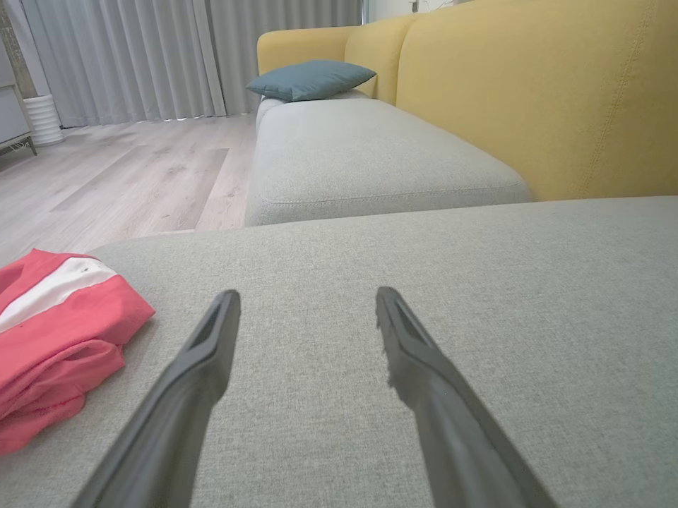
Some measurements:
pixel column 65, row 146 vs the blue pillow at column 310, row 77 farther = pixel column 65, row 146
